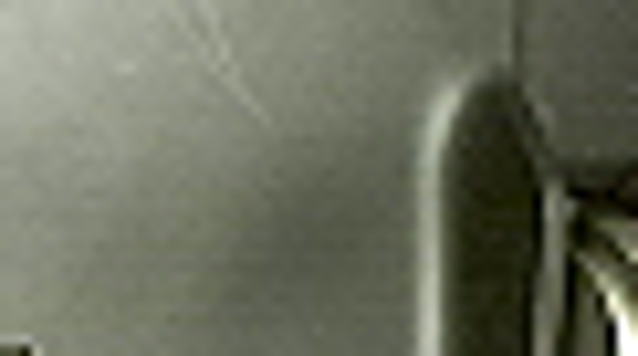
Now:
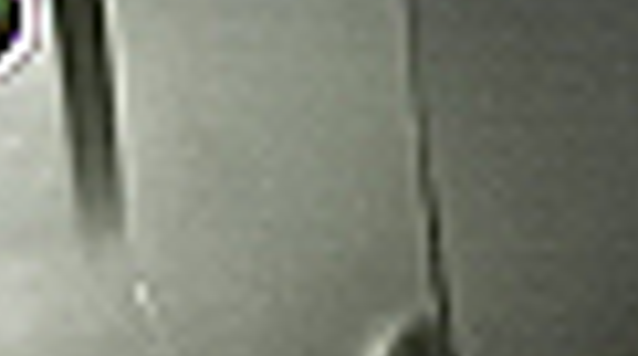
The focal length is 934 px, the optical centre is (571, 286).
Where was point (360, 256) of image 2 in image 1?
out of view
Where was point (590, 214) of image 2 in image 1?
out of view
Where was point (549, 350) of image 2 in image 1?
[621, 132]
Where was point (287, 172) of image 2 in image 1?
out of view
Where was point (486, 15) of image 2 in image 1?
out of view
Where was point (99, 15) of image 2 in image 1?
out of view
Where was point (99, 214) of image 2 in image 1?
out of view
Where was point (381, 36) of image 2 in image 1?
out of view
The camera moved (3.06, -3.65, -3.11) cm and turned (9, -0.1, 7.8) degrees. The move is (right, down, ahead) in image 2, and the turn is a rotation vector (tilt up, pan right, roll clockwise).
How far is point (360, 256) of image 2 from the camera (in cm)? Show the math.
In image 1: out of view, so can't triangulate
Estimated depth ≈ 40.0 cm
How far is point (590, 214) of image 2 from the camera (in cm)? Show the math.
In image 1: out of view, so can't triangulate
Estimated depth ≈ 49.0 cm
